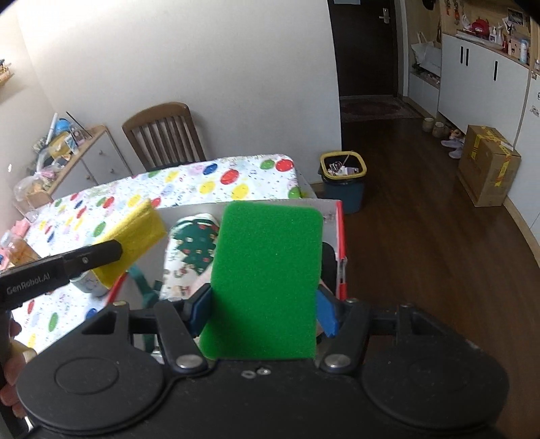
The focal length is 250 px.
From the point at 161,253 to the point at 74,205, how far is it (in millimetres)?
584

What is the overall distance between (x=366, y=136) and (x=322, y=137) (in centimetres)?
87.2

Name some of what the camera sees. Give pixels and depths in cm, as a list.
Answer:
- flat green sponge [267,287]: 13.1 cm

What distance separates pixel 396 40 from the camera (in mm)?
1853

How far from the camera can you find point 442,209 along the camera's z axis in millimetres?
1265

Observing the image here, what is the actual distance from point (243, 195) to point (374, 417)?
0.490 meters

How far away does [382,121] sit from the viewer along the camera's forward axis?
2.041 m

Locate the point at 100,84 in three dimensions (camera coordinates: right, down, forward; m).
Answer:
(-0.885, -0.783, 0.966)

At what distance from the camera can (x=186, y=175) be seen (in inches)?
23.79

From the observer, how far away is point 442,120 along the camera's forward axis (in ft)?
5.760

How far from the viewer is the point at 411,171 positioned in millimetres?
1527

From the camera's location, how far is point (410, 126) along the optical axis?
1925 mm

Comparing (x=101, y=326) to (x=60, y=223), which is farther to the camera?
(x=60, y=223)

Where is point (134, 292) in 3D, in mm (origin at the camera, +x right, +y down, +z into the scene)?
(-178, 84, 303)

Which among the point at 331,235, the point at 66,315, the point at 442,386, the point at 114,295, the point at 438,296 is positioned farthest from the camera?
the point at 438,296

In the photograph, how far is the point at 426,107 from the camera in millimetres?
1940

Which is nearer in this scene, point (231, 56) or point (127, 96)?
point (231, 56)

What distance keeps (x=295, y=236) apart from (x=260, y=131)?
1238mm
